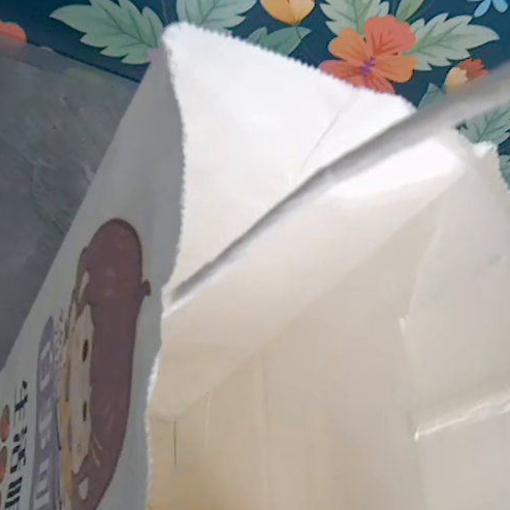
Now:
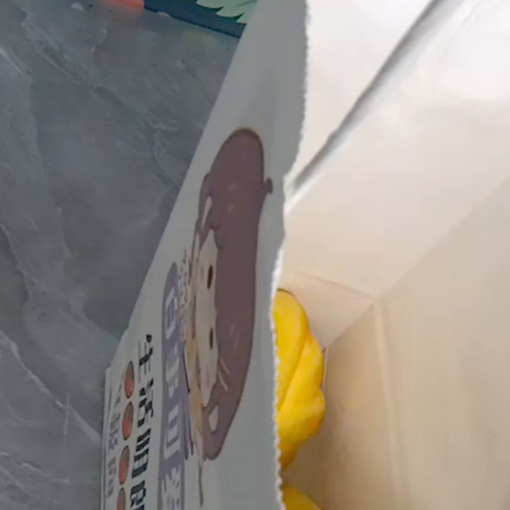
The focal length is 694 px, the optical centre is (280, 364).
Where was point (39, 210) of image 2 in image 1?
out of view
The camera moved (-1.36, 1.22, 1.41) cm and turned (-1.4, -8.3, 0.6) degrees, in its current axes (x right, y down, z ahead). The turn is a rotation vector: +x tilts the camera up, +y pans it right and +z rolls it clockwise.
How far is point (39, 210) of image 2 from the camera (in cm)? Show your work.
Same point in image 1: out of view, so can't triangulate
Estimated depth ≈ 40.6 cm
